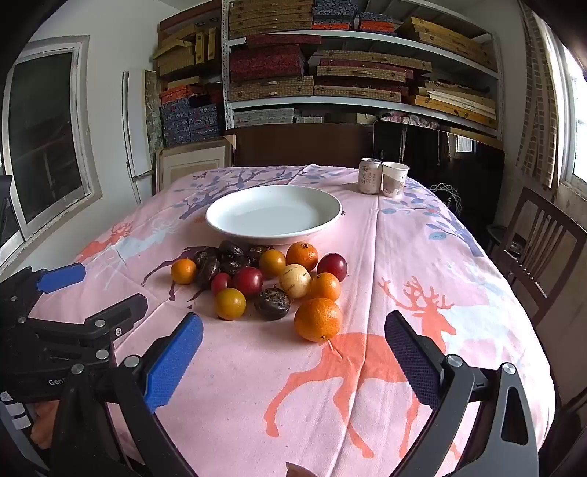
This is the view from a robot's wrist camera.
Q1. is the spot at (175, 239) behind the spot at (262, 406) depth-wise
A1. Yes

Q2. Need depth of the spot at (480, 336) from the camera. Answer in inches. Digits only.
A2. 7.3

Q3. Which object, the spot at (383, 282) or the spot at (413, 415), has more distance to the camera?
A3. spot at (383, 282)

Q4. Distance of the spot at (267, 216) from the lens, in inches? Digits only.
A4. 17.6

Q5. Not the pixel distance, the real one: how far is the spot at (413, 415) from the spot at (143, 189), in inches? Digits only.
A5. 71.8

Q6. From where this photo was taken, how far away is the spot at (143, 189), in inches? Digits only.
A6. 53.5

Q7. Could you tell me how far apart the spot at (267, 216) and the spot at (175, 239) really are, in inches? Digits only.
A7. 7.5

